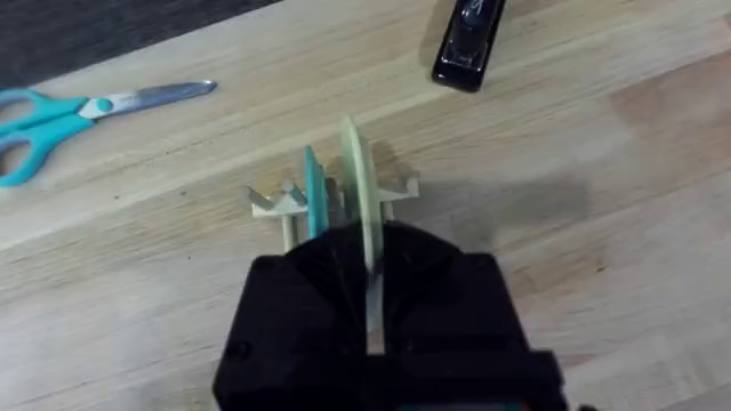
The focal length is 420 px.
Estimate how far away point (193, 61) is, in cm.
35.7
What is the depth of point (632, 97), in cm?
34.1
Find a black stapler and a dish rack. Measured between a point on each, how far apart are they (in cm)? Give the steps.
Black stapler: pixel (468, 45), depth ≈ 31.8 cm
Dish rack: pixel (274, 207), depth ≈ 32.1 cm
Difference across the image ≈ 19.3 cm
Depth difference = 32.1 - 31.8 = 0.3 cm
Distance = sqrt(difference across the image^2 + depth difference^2) = sqrt(19.3^2 + 0.3^2) = 19.3 cm
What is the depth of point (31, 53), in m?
1.326
